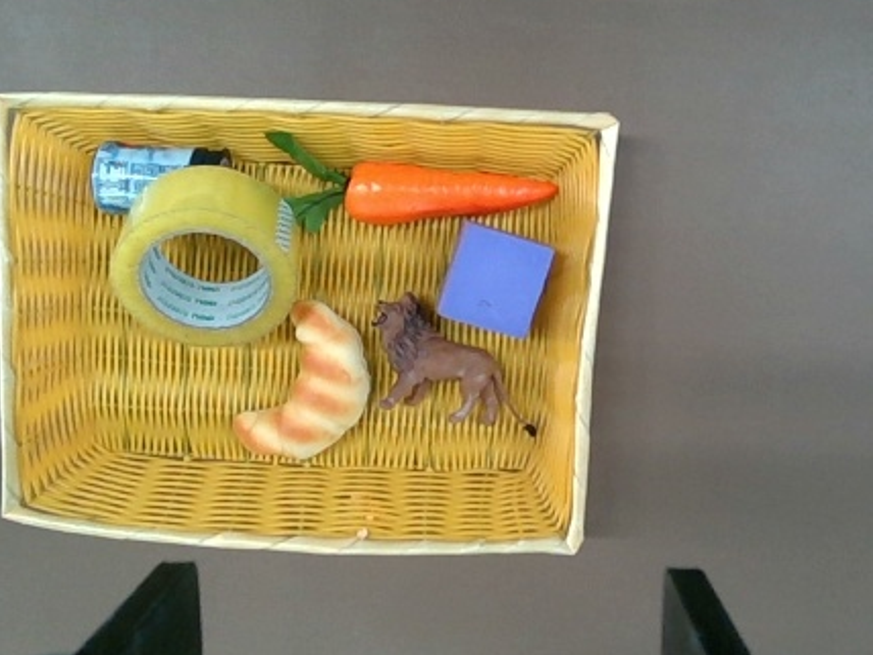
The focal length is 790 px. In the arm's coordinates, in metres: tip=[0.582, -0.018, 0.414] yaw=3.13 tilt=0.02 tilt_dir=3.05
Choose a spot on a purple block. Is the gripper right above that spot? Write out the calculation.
Purple block: pixel (496, 276)
Going straight down, the gripper lands at: (456, 317)
Error right in the image ≈ 0.027 m
Error up in the image ≈ 0.033 m
Image right, in the arm's axes = (cos(yaw), sin(yaw)) = (cos(3.13), sin(3.13)) = (-1.000, 0.012)
Image up, in the arm's axes = (-sin(yaw), cos(yaw)) = (-0.012, -1.000)
Move = error right × image right + error up × image up = 0.027 × (-1.000, 0.012) + 0.033 × (-0.012, -1.000) = (-0.027, -0.033) m
Goal = tip + move = (0.582, -0.018) + (-0.027, -0.033) = (0.555, -0.051) m
Length of the move = √((-0.027)² + (-0.033)²) = 0.043 m
Lined up (within 0.02 m)? 0.043 ≥ 0.02, so no
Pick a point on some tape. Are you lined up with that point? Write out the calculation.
Tape: pixel (225, 203)
Going straight down, the gripper lands at: (456, 317)
Error right in the image ≈ -0.137 m
Error up in the image ≈ 0.082 m
Image right, in the arm's axes = (cos(yaw), sin(yaw)) = (cos(3.13), sin(3.13)) = (-1.000, 0.012)
Image up, in the arm's axes = (-sin(yaw), cos(yaw)) = (-0.012, -1.000)
Move = error right × image right + error up × image up = -0.137 × (-1.000, 0.012) + 0.082 × (-0.012, -1.000) = (0.136, -0.084) m
Goal = tip + move = (0.582, -0.018) + (0.136, -0.084) = (0.718, -0.102) m
Length of the move = √(0.136² + (-0.084)²) = 0.160 m
Lined up (within 0.02 m)? 0.160 ≥ 0.02, so no
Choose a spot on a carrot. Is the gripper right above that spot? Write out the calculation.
Carrot: pixel (378, 192)
Going straight down, the gripper lands at: (456, 317)
Error right in the image ≈ -0.050 m
Error up in the image ≈ 0.088 m
Image right, in the arm's axes = (cos(yaw), sin(yaw)) = (cos(3.13), sin(3.13)) = (-1.000, 0.012)
Image up, in the arm's axes = (-sin(yaw), cos(yaw)) = (-0.012, -1.000)
Move = error right × image right + error up × image up = -0.050 × (-1.000, 0.012) + 0.088 × (-0.012, -1.000) = (0.049, -0.089) m
Goal = tip + move = (0.582, -0.018) + (0.049, -0.089) = (0.631, -0.107) m
Length of the move = √(0.049² + (-0.089)²) = 0.102 m
Lined up (within 0.02 m)? 0.102 ≥ 0.02, so no
